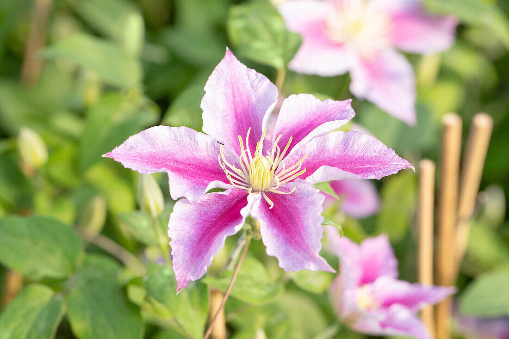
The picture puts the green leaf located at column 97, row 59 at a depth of 18.4 inches.
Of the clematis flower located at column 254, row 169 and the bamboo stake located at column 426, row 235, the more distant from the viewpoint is the bamboo stake.
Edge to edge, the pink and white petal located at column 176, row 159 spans 1.1 inches.
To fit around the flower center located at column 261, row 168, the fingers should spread 1.4 inches.
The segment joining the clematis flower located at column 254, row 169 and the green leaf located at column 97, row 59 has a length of 7.1 inches.
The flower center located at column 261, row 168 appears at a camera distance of 12.8 inches.
